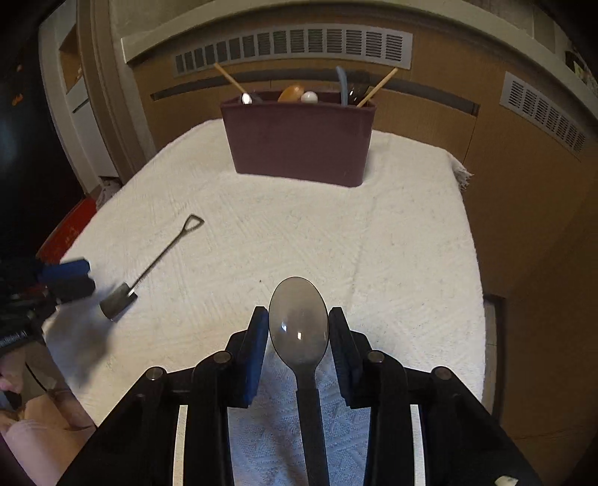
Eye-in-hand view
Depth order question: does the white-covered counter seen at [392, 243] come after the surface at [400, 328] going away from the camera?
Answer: Yes
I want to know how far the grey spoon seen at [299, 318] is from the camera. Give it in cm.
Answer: 10.8 centimetres
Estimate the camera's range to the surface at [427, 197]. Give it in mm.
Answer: 258 millimetres
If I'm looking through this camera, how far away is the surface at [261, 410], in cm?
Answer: 12.6 centimetres
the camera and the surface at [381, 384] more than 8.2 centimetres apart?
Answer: No
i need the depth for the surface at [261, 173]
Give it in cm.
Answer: 29.4 centimetres
